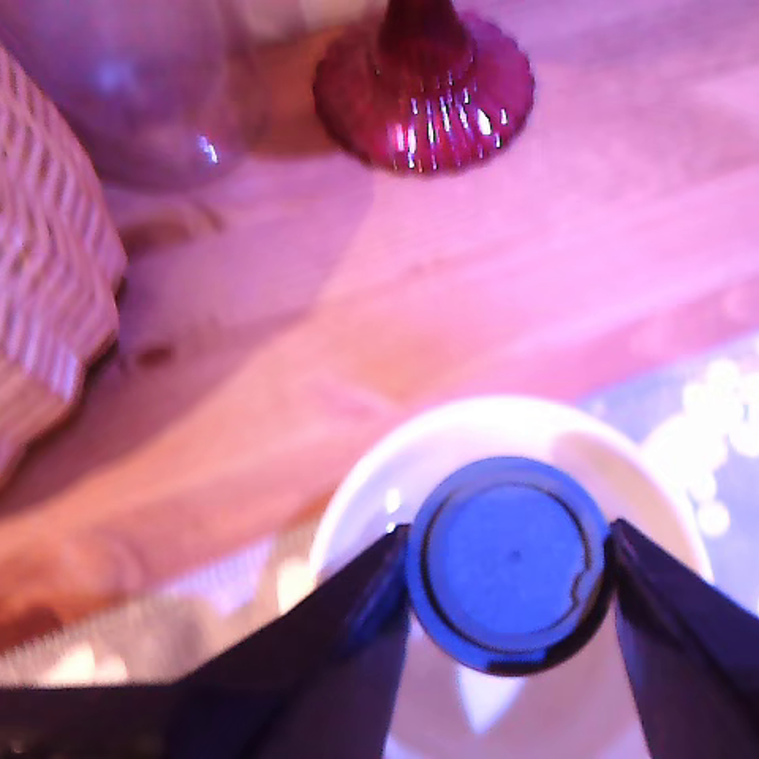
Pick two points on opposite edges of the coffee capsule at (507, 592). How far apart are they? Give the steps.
Actual size ~ 3.5 cm
Opposite edges: (507, 457), (507, 675)
Size in pixels = 675 - 457 = 218 px
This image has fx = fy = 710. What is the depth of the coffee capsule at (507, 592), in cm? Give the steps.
Distance from the camera = focal length * actual size / size in pixels = 710 * 3.5 / 218 = 11.4 cm
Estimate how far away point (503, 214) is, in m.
0.28
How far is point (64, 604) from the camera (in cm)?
21.6
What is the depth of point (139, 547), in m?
0.22
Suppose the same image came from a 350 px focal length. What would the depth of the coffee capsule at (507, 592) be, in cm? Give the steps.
Distance from the camera = focal length * actual size / size in pixels = 350 * 3.5 / 218 = 5.6 cm
